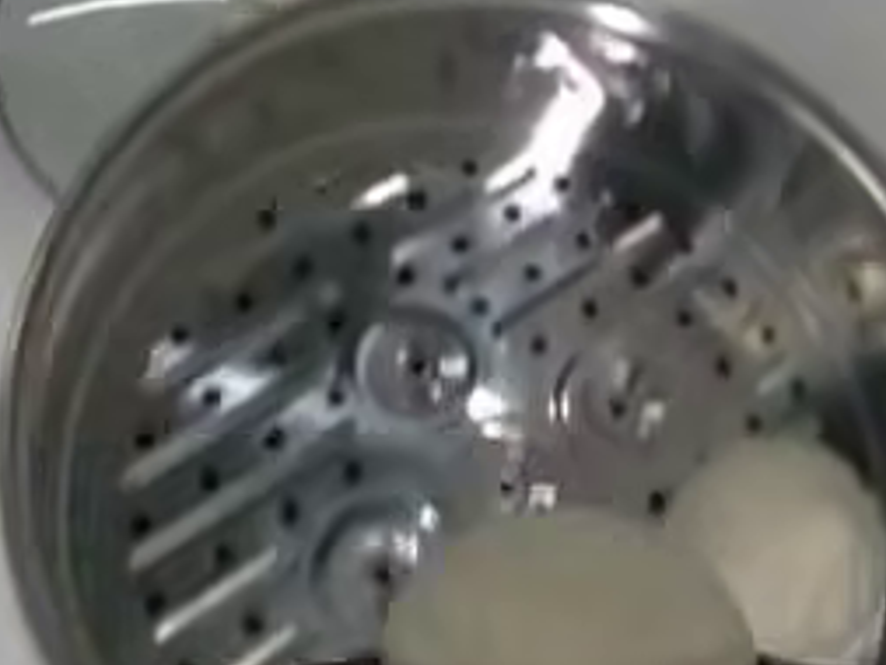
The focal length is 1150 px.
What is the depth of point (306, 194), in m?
0.40
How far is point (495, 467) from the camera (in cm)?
38.9
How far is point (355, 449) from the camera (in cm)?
37.9
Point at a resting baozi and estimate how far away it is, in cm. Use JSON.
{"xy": [807, 540], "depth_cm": 35.3}
